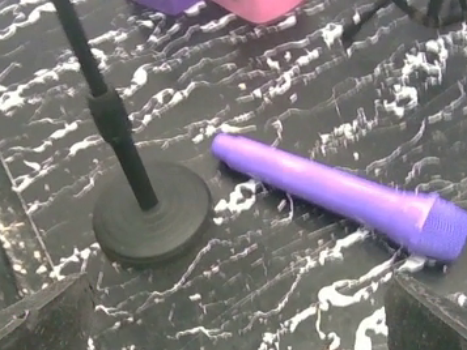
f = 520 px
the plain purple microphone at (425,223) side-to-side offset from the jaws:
right: 13.8 cm
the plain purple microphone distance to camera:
38.0 cm
